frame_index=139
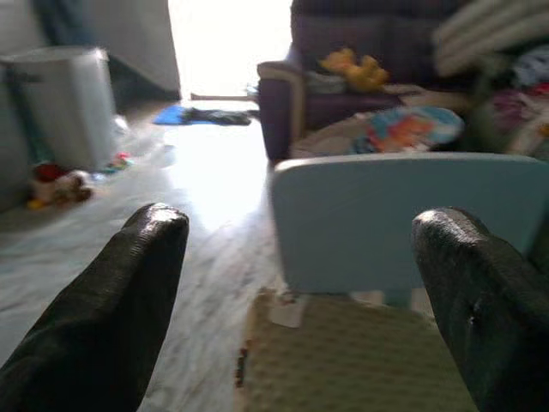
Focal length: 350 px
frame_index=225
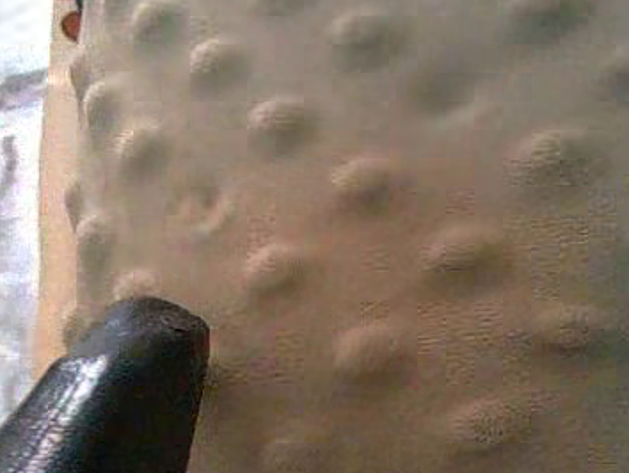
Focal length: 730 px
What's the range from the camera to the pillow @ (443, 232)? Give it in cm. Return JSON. {"result_cm": 10.1}
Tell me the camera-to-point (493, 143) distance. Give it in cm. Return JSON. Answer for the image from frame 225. {"result_cm": 10.8}
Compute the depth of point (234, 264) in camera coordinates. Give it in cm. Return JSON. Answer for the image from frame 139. {"result_cm": 119.6}
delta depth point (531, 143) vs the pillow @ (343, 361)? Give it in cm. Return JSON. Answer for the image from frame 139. {"result_cm": 66.6}
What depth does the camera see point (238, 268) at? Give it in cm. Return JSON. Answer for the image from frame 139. {"result_cm": 118.4}
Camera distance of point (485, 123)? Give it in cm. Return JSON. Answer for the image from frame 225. {"result_cm": 11.0}
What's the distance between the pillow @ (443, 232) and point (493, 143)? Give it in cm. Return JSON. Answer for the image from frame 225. {"result_cm": 1.7}
